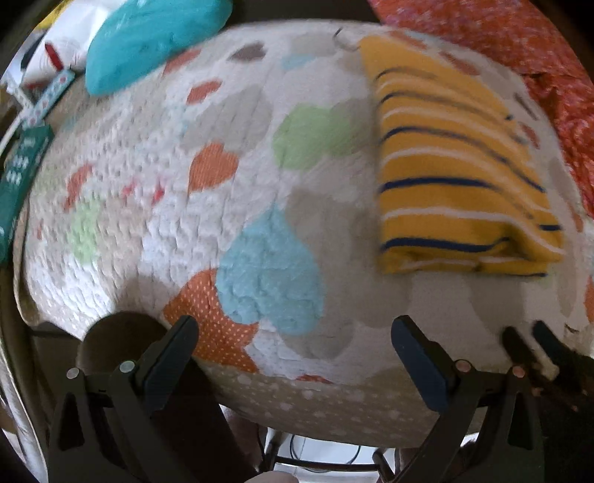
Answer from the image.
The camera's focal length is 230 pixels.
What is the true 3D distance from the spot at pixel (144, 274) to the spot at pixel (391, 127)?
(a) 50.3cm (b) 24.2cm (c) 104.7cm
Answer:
(b)
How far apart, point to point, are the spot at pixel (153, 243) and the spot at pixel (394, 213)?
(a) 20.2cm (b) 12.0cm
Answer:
(a)
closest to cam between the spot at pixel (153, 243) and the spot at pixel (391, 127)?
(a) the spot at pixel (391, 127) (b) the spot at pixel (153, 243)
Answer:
(a)
